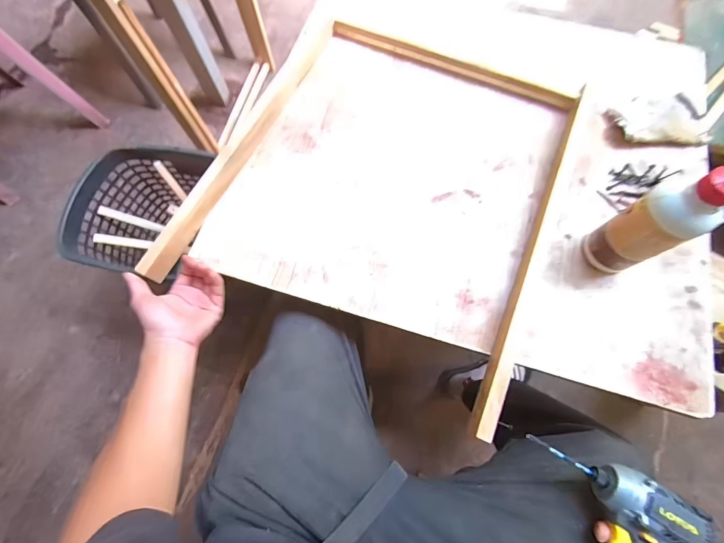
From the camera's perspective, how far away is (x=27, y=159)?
1.271 meters

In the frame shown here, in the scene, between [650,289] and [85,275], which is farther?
[85,275]

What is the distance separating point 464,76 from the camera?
622 mm

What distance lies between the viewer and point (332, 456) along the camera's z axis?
1.440 feet

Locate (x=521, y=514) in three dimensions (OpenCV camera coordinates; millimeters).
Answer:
(196, 299, 416)

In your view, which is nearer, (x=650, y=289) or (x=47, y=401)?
(x=650, y=289)

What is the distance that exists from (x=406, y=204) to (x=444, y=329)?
0.205 m

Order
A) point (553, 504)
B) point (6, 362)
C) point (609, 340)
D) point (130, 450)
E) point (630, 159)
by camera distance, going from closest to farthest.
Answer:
point (130, 450) < point (553, 504) < point (609, 340) < point (630, 159) < point (6, 362)

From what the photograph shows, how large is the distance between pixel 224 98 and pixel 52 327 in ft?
3.256

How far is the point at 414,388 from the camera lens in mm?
1008

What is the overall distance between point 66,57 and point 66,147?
0.729 metres

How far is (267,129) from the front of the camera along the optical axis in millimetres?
572

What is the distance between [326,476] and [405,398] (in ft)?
2.044

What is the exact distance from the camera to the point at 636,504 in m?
0.371

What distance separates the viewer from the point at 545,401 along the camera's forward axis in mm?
685

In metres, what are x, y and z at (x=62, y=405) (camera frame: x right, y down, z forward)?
(-0.892, 0.399, 0.997)

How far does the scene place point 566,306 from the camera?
489 millimetres

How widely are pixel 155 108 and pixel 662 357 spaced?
1740 millimetres

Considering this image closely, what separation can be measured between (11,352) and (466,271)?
1400 mm

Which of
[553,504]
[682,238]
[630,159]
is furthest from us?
[630,159]

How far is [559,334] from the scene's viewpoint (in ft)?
1.554

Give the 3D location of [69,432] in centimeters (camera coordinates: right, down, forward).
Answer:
(-87.4, 48.0, 100.0)
